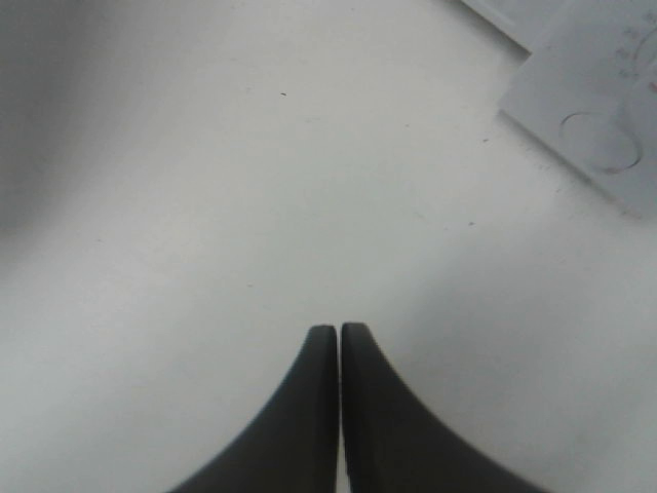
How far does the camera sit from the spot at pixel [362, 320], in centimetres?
25 centimetres

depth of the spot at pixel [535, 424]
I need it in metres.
0.26 metres

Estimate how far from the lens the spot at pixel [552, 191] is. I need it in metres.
0.27 metres

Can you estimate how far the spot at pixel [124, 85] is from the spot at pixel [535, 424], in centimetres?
26 centimetres

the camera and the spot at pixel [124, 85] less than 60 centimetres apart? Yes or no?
yes

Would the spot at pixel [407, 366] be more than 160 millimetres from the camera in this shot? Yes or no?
yes

